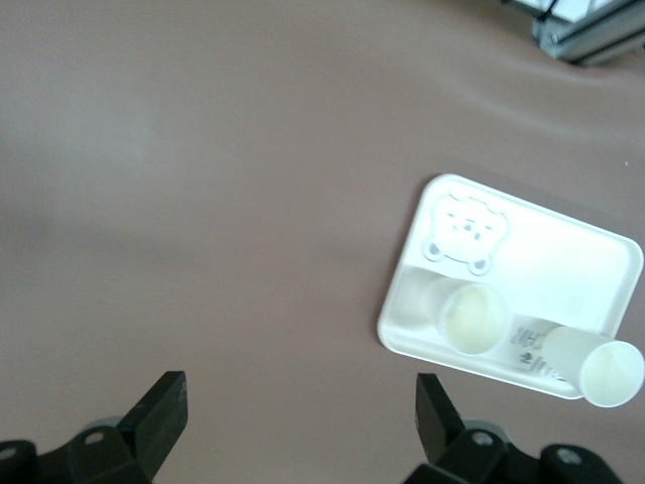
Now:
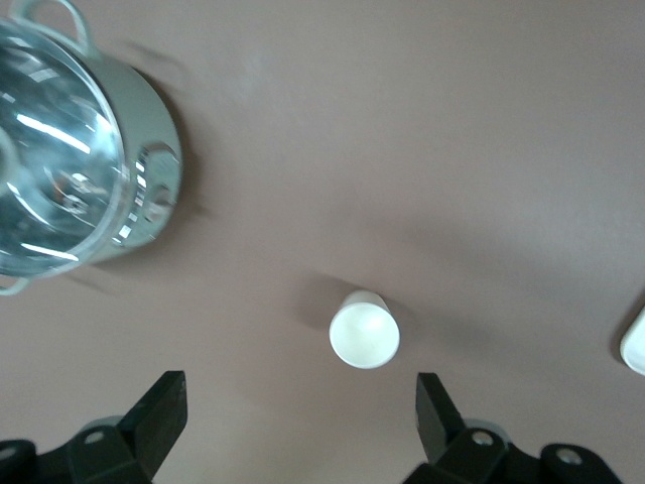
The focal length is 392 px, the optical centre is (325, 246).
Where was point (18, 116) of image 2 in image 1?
out of view
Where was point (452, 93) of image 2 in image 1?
[137, 78]
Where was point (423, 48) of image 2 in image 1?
[94, 31]
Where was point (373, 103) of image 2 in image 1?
[48, 96]
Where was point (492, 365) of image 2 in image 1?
[254, 376]
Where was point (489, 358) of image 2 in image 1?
[248, 369]
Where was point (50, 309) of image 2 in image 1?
out of view
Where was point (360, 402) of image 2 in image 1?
hidden
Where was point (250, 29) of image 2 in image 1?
out of view
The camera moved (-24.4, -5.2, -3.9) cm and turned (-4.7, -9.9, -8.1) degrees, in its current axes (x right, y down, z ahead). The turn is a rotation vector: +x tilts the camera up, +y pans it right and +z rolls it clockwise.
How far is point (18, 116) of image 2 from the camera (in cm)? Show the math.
In image 1: out of view, so can't triangulate
Estimated depth ≈ 42.5 cm
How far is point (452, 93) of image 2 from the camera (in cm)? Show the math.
In image 1: (137, 78)
Lens distortion: small
With the camera's turn undone = (137, 78) rotated by (4.7, 9.9, 8.1) degrees = (235, 30)
Parallax in x = 235 - 452 = -217 px
Pixels from centre = 235 - 325 = -90 px
Depth = (focal length * move right - pixels from centre * move ahead) / parallax = (392 * (-24.4) - (-90) * (-3.9)) / (-217) = (-9564.8 - 351) / (-217) = -9915.8 / (-217) = 45.7 cm
